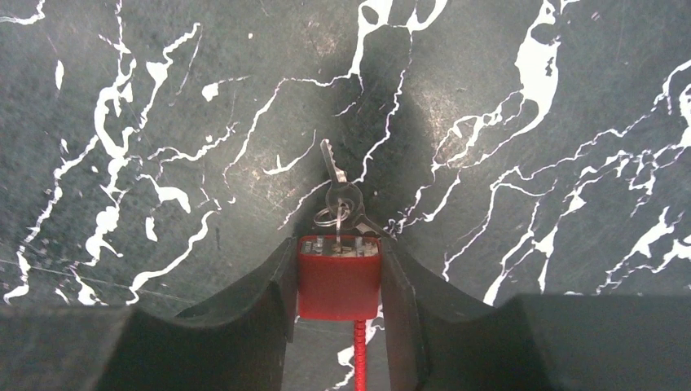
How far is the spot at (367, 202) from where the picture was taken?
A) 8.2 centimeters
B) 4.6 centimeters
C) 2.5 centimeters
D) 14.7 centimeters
D
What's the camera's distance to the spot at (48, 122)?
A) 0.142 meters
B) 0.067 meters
A
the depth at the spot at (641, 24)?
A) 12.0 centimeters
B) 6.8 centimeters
A
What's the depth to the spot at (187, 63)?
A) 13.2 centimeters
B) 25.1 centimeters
A
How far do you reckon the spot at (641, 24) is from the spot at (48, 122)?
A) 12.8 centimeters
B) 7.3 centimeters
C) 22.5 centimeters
C
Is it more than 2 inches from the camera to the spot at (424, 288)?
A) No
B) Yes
B
